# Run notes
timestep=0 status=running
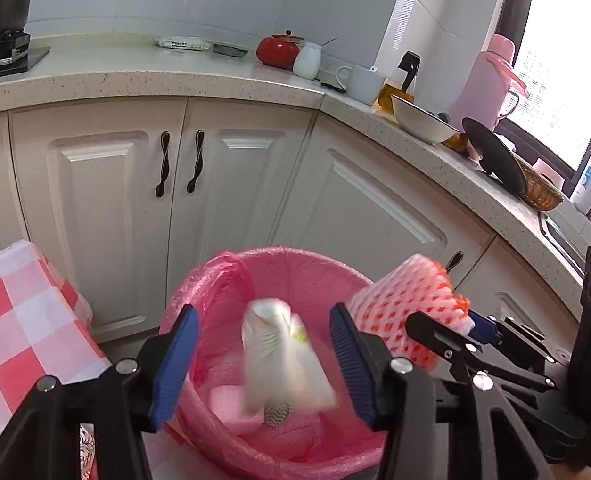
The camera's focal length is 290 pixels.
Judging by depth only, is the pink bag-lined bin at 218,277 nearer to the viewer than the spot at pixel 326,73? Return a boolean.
true
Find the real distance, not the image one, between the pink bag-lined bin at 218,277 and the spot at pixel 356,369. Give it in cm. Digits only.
19.4
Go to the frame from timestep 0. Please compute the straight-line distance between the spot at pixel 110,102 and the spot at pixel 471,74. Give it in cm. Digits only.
87.5
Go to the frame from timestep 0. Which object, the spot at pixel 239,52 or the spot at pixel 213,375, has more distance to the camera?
spot at pixel 239,52
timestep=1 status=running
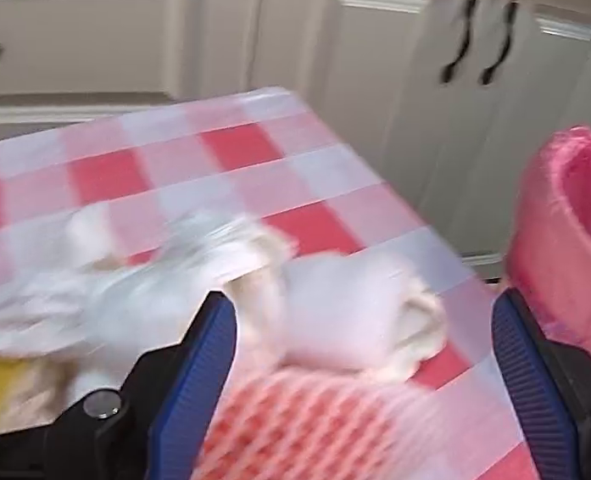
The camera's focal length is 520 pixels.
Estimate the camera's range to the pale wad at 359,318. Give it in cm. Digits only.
22.6
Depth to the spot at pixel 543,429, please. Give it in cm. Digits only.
8.3
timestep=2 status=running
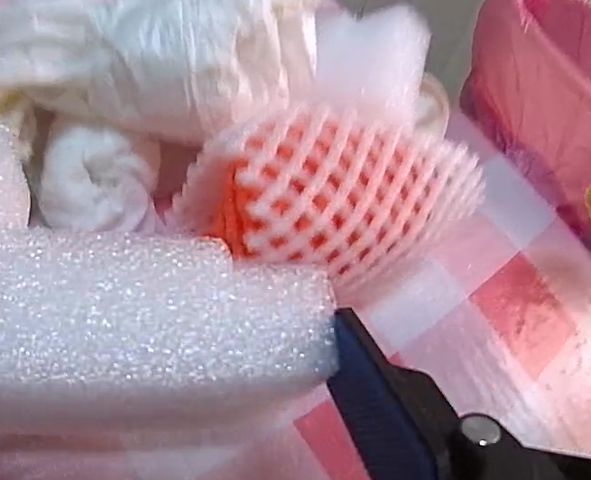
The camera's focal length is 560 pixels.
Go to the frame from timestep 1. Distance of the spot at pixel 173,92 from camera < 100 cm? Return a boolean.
true
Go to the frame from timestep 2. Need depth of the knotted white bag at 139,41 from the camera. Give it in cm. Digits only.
16.2
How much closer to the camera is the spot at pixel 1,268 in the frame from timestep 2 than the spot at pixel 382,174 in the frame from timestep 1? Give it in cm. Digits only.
67.1
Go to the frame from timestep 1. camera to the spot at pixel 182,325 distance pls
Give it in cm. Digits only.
19.1
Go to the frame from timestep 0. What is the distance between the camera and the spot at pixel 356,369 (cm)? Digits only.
9.0
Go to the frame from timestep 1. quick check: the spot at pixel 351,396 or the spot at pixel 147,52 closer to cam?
spot at pixel 351,396
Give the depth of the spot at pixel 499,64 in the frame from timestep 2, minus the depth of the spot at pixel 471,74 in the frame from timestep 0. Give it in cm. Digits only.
-25.7
